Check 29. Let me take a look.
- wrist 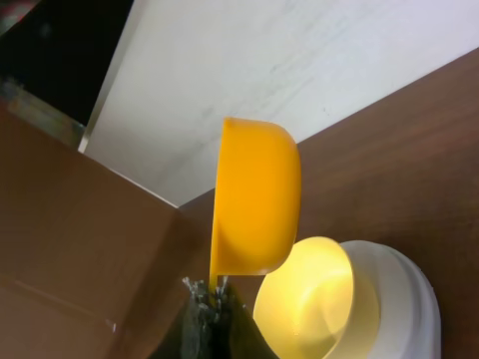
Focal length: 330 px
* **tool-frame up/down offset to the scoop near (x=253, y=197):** Up: 22 mm
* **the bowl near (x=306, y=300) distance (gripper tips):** 263 mm
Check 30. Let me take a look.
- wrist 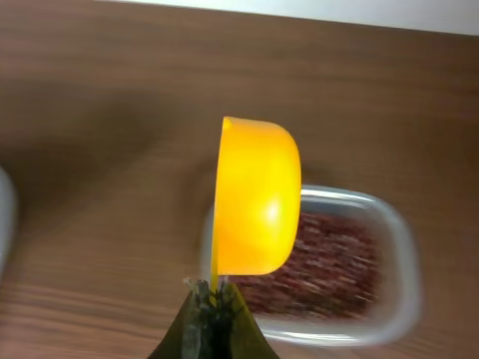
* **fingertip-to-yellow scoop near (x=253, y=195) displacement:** Right: 11 mm, up: 23 mm, forward: 20 mm
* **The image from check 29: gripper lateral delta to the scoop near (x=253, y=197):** Right: 11 mm
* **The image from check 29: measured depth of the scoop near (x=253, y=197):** 106 mm
